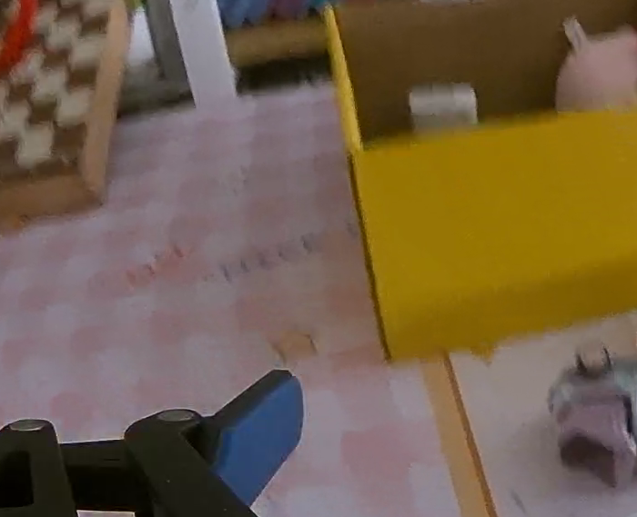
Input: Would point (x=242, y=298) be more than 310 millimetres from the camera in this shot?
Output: yes
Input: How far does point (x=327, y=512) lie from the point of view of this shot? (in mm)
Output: 267
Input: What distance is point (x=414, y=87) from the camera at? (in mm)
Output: 457
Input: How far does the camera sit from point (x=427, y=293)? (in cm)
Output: 29.9
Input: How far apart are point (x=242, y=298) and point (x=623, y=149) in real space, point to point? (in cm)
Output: 22.5
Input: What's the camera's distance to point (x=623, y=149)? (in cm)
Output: 25.8
